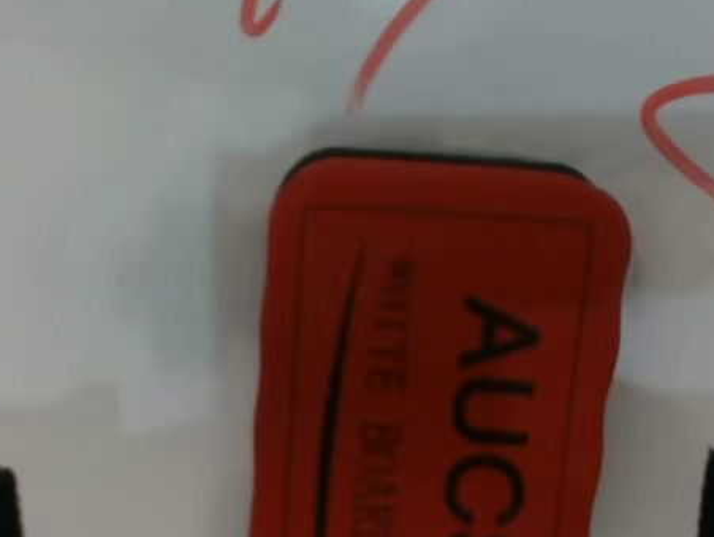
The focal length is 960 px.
Q1. Need depth of the eraser at (448, 422) from the camera. Tell me briefly.
A1. Around 0.162 m.

Q2. what is distance of the point at (687, 198) to the camera
Tell me briefly.
A2. About 0.178 m from the camera.

Q3. Given the point at (482, 254) and the point at (249, 433), return the one closer to the camera. Tell me briefly.
A3. Pretty sure it's the point at (482, 254).

Q4. Give me the range from the camera to the point at (417, 198). Tell me briefly.
A4. Roughly 0.157 m.

